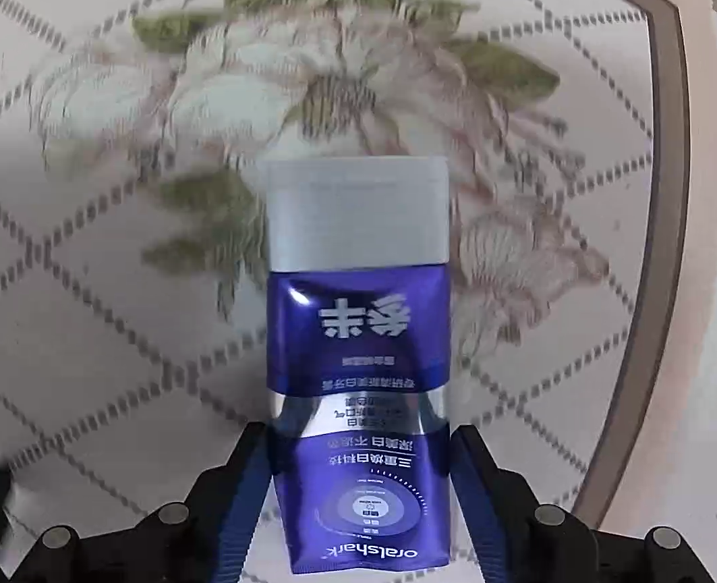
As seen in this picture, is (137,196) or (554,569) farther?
(137,196)

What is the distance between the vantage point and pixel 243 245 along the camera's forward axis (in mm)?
103

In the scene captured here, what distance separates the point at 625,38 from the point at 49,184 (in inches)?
7.64

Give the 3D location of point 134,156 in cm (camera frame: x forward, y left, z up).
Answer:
(9.6, 5.9, 3.7)

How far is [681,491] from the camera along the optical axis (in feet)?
0.475

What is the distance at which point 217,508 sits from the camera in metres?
0.072

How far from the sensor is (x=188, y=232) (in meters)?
0.101

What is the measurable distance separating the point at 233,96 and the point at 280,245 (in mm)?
43

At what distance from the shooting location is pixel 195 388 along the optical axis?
107 millimetres

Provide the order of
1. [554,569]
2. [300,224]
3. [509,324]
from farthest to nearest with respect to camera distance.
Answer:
[509,324]
[300,224]
[554,569]

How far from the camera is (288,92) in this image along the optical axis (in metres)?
0.099

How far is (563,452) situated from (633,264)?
0.070m

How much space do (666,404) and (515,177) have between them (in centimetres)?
11.5

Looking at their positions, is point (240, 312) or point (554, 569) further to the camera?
point (240, 312)

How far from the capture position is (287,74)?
9.8cm

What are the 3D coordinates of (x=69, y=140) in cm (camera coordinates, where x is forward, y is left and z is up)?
(9.1, 8.1, 4.5)

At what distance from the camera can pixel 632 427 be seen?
0.130m

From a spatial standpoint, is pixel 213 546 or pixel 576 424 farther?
pixel 576 424

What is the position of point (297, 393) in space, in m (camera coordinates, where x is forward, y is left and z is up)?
(0.097, 0.015, -0.024)

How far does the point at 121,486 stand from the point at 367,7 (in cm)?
16.3

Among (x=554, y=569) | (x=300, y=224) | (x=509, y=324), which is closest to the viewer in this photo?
(x=554, y=569)

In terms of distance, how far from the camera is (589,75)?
107mm

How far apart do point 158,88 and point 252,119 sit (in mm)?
29
